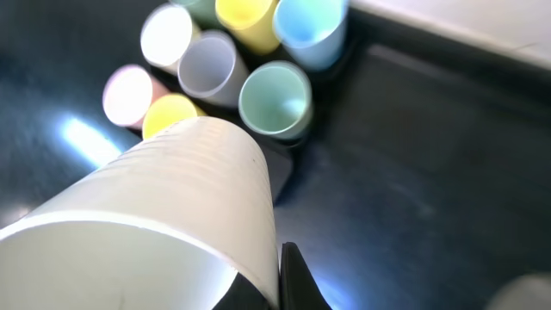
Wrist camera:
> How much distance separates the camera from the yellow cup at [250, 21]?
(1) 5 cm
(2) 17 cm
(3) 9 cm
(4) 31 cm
(4)
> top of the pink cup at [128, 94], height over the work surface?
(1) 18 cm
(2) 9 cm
(2)
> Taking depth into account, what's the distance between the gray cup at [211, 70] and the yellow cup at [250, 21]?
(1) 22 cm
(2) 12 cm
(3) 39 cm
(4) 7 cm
(4)
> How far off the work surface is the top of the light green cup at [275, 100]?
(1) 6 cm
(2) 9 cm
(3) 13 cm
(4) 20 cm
(2)
